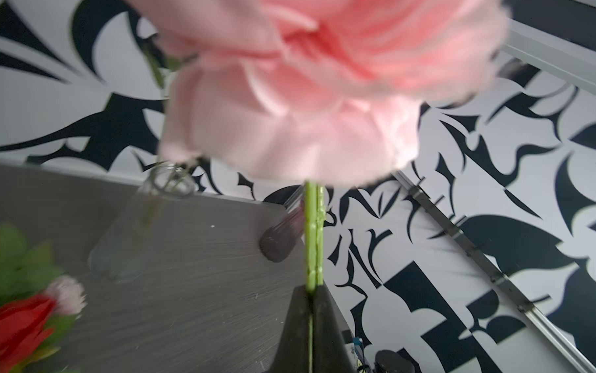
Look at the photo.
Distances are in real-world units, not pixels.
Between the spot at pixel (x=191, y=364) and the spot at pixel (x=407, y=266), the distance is 65 centimetres.
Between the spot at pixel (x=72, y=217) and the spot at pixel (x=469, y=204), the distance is 97 centimetres.
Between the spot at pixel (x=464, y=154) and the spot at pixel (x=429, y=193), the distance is 16 centimetres.
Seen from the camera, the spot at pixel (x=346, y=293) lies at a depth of 85 centimetres.
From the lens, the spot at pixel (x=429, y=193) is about 73 centimetres away.
